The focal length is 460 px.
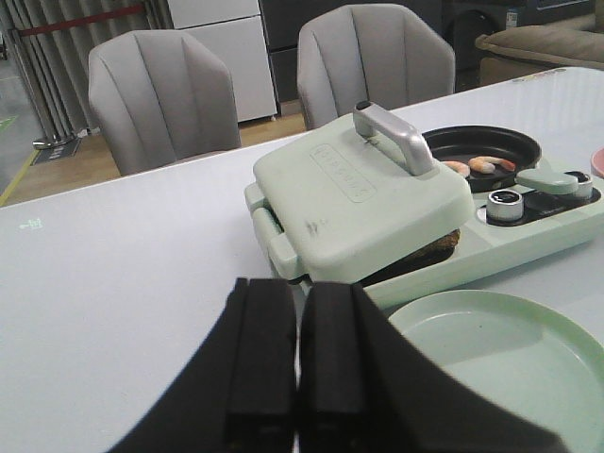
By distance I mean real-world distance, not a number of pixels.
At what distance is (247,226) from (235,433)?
579mm

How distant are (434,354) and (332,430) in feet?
1.163

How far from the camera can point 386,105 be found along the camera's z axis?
57.33 inches

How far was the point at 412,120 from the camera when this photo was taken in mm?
924

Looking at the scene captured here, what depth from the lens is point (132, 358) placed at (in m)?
0.457

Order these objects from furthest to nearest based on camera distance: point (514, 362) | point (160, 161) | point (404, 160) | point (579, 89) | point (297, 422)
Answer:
point (160, 161) → point (579, 89) → point (404, 160) → point (514, 362) → point (297, 422)

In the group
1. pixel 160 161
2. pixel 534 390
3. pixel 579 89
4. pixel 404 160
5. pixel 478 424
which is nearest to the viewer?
pixel 478 424

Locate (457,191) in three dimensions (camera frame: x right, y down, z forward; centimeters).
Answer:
(13.5, -1.3, 40.4)

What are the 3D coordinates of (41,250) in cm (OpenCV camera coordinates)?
(-37.9, 6.5, 67.6)

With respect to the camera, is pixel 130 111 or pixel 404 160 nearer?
pixel 404 160

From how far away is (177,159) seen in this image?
5.788 feet

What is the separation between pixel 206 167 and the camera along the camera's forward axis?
34.02 inches

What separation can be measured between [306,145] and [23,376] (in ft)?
1.259

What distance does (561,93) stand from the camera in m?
0.931

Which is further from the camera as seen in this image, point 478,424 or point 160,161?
point 160,161

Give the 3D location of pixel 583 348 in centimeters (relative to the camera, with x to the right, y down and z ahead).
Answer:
(22.5, 11.5, 37.4)

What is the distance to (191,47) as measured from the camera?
1.641 meters

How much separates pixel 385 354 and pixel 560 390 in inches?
13.69

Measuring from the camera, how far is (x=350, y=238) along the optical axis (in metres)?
0.403

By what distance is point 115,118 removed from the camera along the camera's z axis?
5.010ft

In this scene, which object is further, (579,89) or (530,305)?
(579,89)

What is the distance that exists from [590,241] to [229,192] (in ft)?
1.650

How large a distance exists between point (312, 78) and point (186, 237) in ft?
2.660
